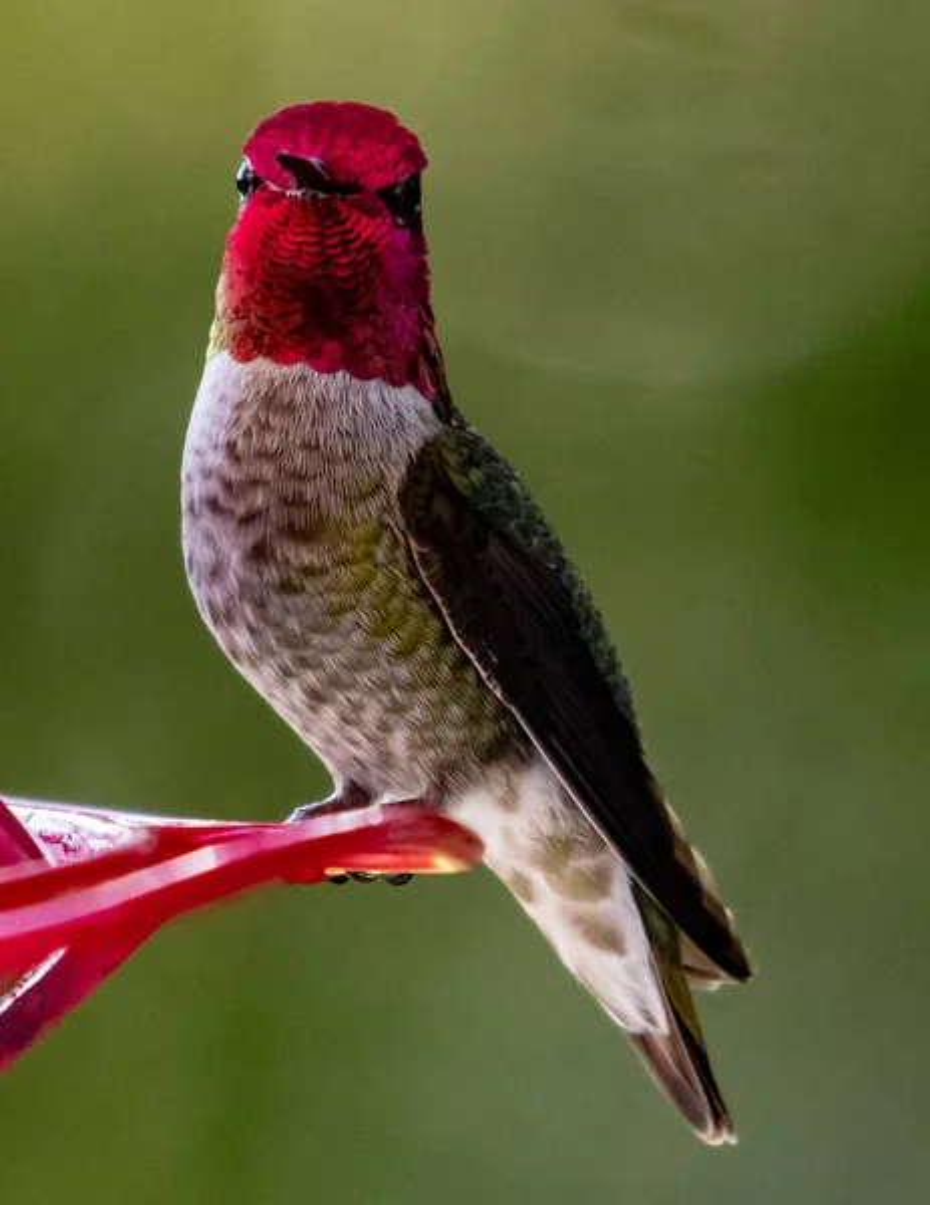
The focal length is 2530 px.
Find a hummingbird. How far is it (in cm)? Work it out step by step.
Pixel: (424, 583)
Endpoints: (248, 141), (706, 1137)
Size in the image = sqrt((706 - 248)^2 + (1137 - 141)^2) = 1096 px
Physical size: about 8.7 cm
Depth = focal length * physical size / size in the image = 2530 * 8.7 / 1096 = 20.1 cm
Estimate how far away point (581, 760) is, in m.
0.20
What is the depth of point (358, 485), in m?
0.20
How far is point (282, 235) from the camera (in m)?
0.19
